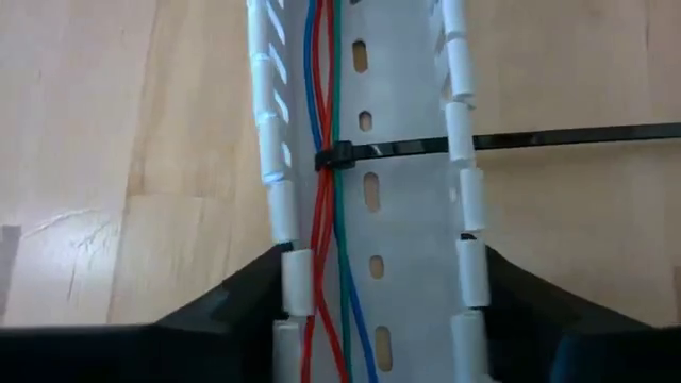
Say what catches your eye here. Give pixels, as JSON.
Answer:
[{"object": "cables", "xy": [327, 222]}, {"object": "white slotted duct", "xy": [396, 117]}, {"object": "black ziptie", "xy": [334, 156]}]

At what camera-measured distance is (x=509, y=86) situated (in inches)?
4.02

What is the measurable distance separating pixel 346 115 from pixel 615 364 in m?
0.09

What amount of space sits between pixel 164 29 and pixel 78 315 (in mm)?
103

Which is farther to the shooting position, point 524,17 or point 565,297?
point 524,17

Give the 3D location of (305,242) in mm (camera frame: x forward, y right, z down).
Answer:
(107, -12, 15)

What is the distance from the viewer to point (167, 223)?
11.5 centimetres

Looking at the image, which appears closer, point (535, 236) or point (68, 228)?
point (535, 236)

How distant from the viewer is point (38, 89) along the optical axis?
12.3 centimetres

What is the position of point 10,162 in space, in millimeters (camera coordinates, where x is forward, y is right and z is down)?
(123, -120, -12)

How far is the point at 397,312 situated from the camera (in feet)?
0.34

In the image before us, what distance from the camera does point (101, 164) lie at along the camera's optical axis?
4.67 inches

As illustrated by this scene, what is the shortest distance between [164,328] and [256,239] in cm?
7.2

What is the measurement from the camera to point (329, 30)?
0.11m

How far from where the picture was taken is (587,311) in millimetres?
62

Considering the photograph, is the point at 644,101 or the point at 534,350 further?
the point at 644,101

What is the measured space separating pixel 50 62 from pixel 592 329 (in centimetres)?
17.6

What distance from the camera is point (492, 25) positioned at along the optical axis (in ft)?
0.34
